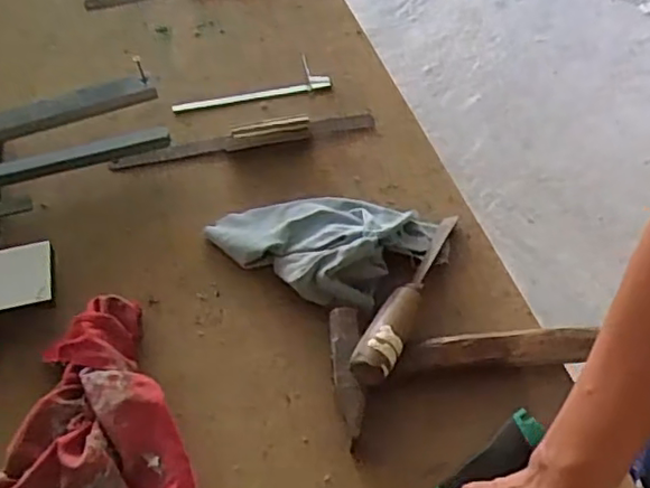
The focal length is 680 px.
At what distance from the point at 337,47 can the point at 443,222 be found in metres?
0.29

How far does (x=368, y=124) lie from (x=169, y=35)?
284 mm

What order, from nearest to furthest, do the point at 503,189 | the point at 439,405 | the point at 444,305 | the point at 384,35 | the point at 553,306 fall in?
the point at 439,405, the point at 444,305, the point at 553,306, the point at 503,189, the point at 384,35

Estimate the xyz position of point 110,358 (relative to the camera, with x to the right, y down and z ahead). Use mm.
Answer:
(-180, 96, 574)

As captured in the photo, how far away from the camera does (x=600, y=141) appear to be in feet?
5.03

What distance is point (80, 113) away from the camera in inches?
29.19

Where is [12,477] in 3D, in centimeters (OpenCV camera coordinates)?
(-24.5, 18.3, 53.8)

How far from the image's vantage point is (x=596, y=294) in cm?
129.4

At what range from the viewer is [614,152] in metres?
1.51

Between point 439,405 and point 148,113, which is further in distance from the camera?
point 148,113

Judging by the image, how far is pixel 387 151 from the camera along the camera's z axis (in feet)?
2.56

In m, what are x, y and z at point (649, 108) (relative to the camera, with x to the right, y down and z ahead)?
(0.745, -0.313, 1.573)

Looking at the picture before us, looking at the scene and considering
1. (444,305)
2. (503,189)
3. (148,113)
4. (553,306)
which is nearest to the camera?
(444,305)

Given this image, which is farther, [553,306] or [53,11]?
[553,306]

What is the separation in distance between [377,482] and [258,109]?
0.44m

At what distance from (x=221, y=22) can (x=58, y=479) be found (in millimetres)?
583

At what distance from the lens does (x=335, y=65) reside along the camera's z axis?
842 millimetres

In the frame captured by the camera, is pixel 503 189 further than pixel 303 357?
Yes

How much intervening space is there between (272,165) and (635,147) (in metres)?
1.06

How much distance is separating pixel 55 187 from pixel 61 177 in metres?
0.01

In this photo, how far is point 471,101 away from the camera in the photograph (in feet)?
5.16

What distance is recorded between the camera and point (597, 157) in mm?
1510

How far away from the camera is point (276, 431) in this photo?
1.933ft
